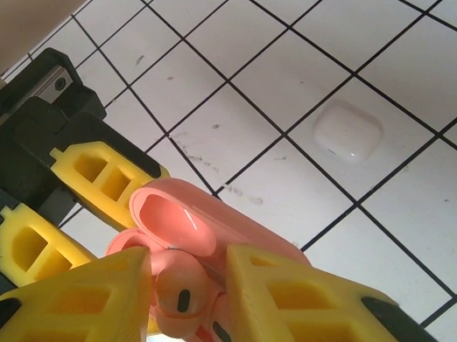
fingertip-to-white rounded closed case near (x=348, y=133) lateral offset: 6.6 in to the right
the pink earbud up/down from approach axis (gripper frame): 0.1 in down
